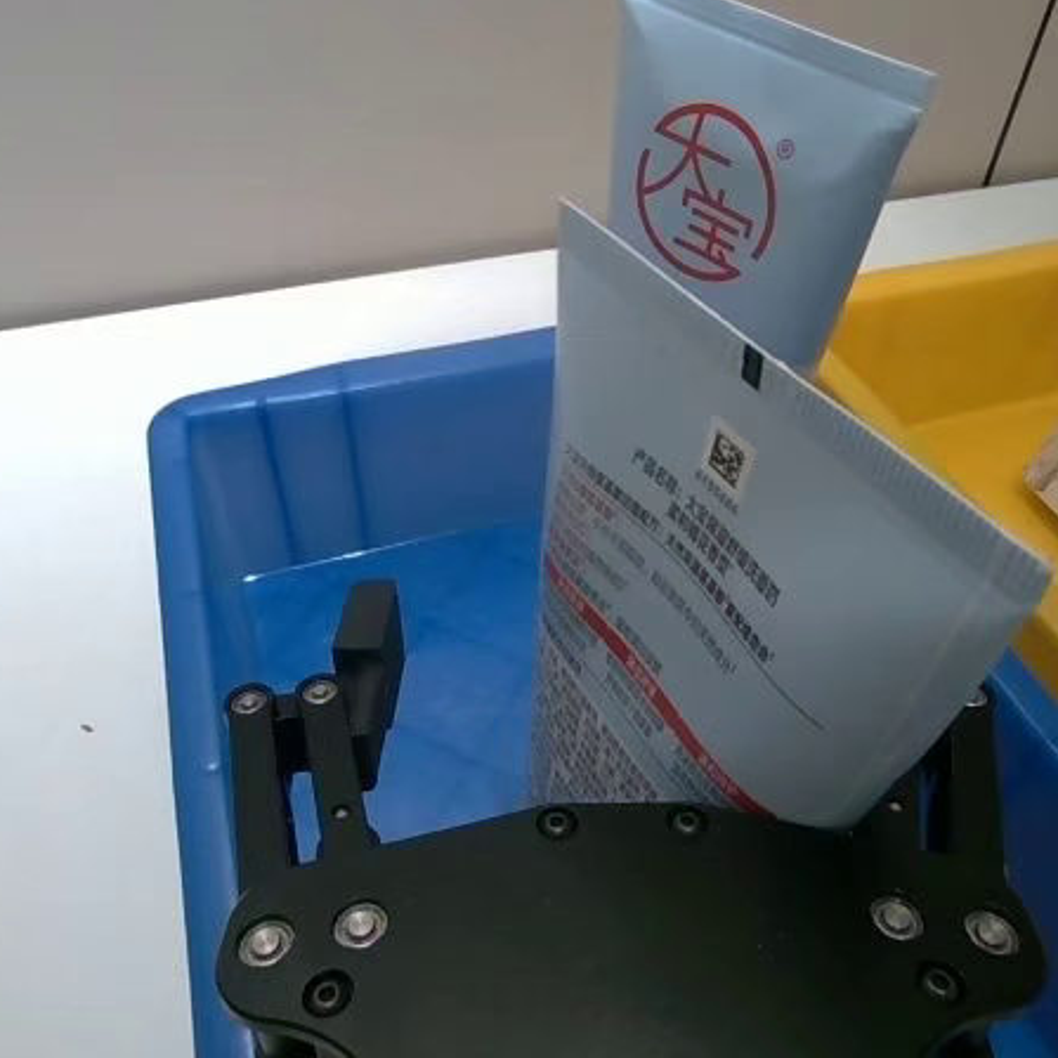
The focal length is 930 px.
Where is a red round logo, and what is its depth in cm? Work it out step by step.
Location: (702, 171)
Opposite edges: (706, 102), (706, 279)
Size in pixels = 279 − 102 = 177 px
Actual size ≈ 3.8 cm
Distance = focal length × actual size ÷ size in pixels = 930 × 3.8 ÷ 177 = 20.0 cm
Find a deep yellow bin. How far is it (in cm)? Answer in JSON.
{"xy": [964, 355], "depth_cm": 35.9}
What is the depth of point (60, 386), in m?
0.36
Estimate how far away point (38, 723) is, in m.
0.26
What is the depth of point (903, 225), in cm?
51.8
